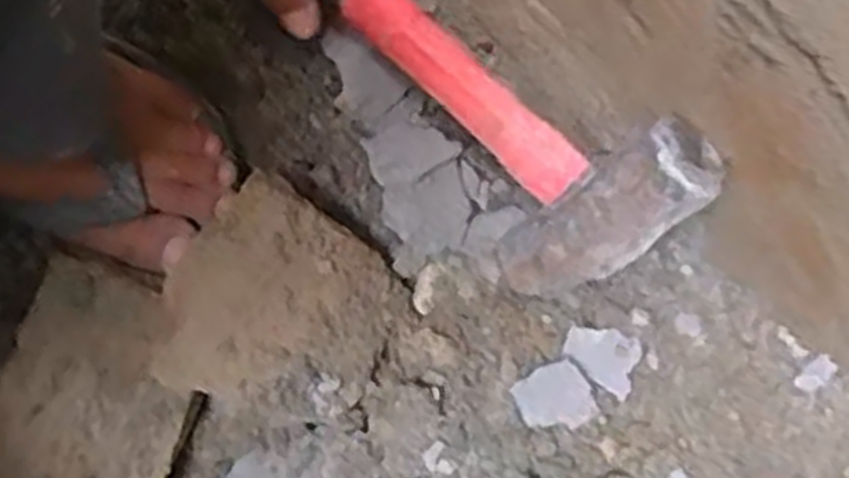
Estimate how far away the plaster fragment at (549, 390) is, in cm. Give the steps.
Edge pixels: (520, 416), (589, 382)
Real span ≈ 3.7 cm
Apparent span = √((589 − 520)² + (416 − 382)²) = 77 px
Focal length ≈ 1010 px
Distance = focal length × real span ÷ apparent span = 1010 × 3.7 ÷ 77 = 48.5 cm
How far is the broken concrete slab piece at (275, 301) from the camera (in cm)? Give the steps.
Edge pixels: (167, 286), (399, 287)
Real span ≈ 11.3 cm
Apparent span = √((399 − 167)² + (287 − 286)²) = 232 px
Distance = focal length × real span ÷ apparent span = 1010 × 11.3 ÷ 232 = 49.2 cm
